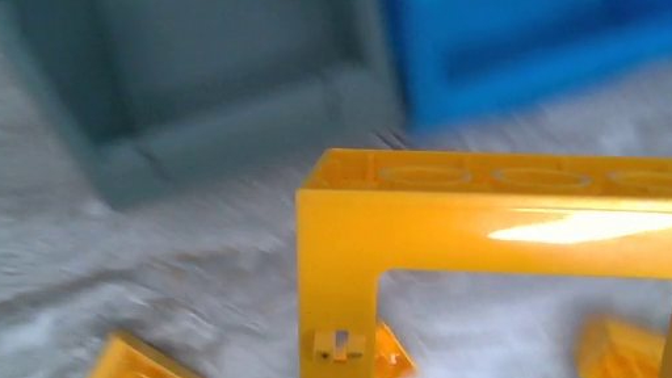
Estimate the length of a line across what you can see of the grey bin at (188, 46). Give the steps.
Actual size ~ 14.6 cm
Opposite edges: (15, 65), (378, 6)
Size in the image = sqrt((378 - 15)**2 + (65 - 6)**2) = 368 px
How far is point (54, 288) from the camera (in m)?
0.30
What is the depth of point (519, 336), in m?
0.29
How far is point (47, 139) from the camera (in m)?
0.31
